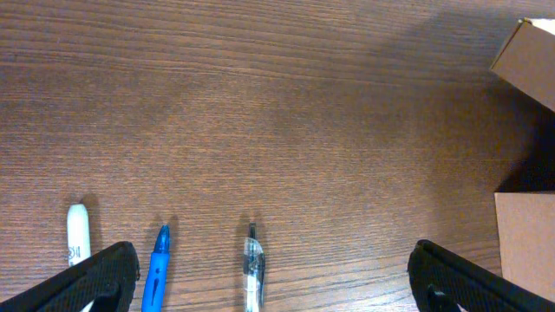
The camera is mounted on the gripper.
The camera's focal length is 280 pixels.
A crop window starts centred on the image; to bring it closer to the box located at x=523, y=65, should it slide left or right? Right
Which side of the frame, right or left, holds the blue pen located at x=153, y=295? Left
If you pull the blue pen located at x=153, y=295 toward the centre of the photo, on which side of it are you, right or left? Right
